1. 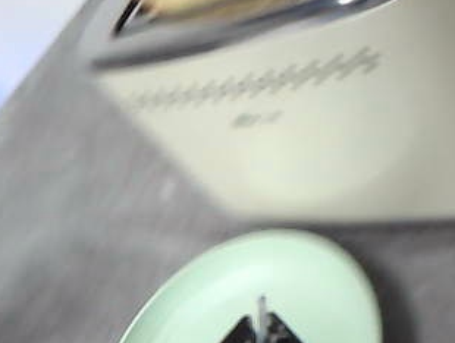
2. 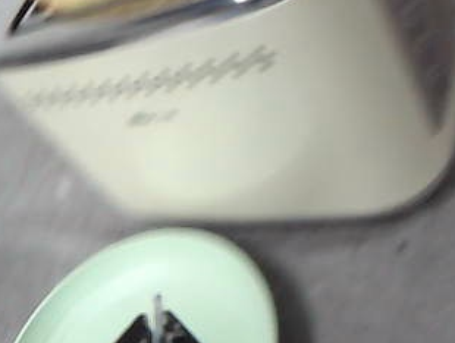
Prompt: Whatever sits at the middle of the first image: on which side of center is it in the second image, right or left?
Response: Left

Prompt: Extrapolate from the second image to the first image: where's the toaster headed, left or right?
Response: Right

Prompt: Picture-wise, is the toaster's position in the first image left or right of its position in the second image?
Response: Right

